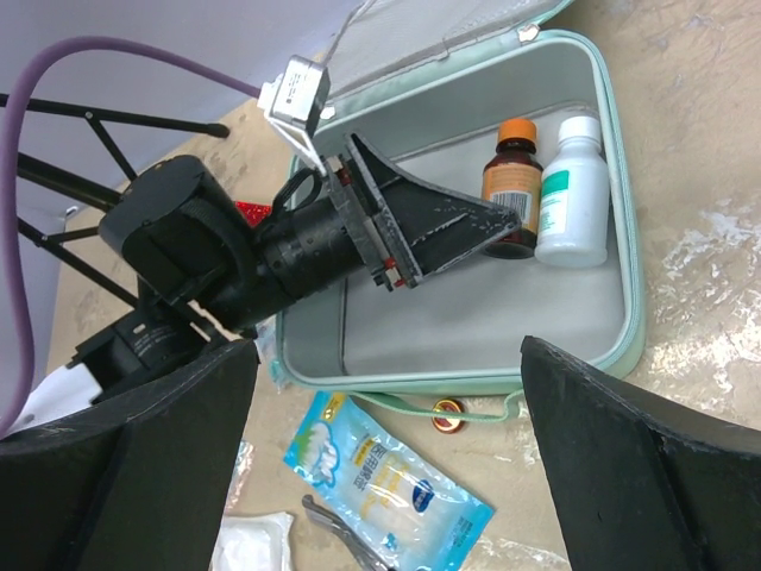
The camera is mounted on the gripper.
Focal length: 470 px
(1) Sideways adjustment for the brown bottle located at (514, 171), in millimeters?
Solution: Approximately 89mm to the right.
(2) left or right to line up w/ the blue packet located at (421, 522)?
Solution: That's right.
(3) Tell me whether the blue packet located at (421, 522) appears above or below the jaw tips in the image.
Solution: In the image, the blue packet located at (421, 522) is below the jaw tips.
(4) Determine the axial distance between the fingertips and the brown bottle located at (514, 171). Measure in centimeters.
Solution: About 19.4cm, forward only.
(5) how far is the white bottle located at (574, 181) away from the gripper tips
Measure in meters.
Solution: About 0.215m.
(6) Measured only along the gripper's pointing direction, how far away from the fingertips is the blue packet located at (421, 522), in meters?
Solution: About 0.008m, forward only.
